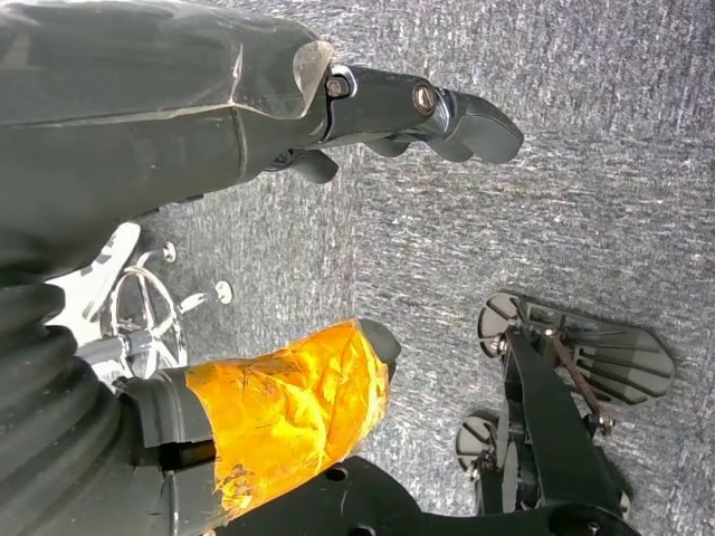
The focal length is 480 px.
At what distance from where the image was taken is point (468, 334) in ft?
1.980

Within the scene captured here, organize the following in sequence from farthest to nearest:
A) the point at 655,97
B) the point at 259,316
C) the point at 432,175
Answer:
the point at 259,316
the point at 432,175
the point at 655,97

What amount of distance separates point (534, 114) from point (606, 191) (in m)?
0.116

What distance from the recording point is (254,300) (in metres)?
0.879

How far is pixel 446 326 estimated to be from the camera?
625 mm

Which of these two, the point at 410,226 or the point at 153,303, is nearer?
the point at 410,226

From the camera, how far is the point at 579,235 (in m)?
0.499

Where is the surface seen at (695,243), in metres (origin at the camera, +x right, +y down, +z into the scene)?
(0.319, -0.023, 0.431)

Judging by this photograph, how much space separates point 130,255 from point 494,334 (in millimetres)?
821

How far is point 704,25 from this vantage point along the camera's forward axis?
0.409m

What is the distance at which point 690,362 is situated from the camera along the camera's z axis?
44.4 cm

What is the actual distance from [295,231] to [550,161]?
0.420 metres

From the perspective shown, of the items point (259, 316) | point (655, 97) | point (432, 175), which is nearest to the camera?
point (655, 97)

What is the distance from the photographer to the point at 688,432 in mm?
453

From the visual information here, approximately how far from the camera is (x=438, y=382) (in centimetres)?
64.5

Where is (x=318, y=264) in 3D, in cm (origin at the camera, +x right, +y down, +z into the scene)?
(-5.9, -0.6, 76.5)

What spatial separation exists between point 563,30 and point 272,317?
2.018ft

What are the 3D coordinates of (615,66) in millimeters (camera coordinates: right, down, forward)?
(257, -201, 459)

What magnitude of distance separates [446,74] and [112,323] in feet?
2.895

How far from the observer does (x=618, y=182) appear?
469 millimetres

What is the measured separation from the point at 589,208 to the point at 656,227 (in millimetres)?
66

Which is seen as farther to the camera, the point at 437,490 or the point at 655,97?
the point at 437,490

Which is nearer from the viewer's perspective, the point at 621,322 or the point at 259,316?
the point at 621,322
